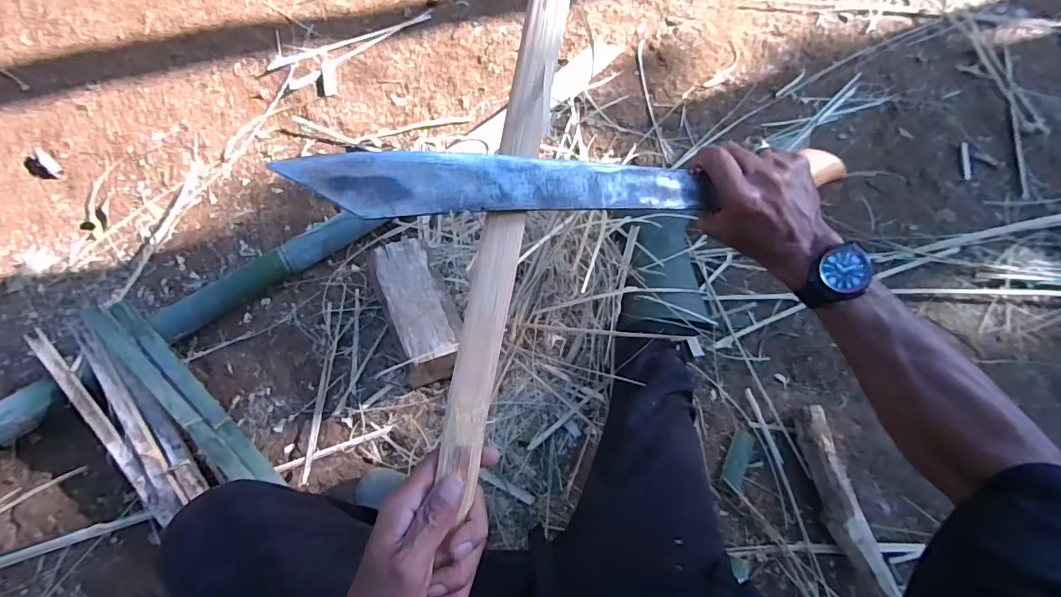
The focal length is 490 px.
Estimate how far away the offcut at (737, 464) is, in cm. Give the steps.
Edges: (746, 431), (729, 488)
Physical span ≈ 10.6 cm
Span in pixels = sqrt((746 - 729)^2 + (488 - 431)^2) = 59 px
Distance = focal length * physical span / span in pixels = 490 * 10.6 / 59 = 88.0 cm
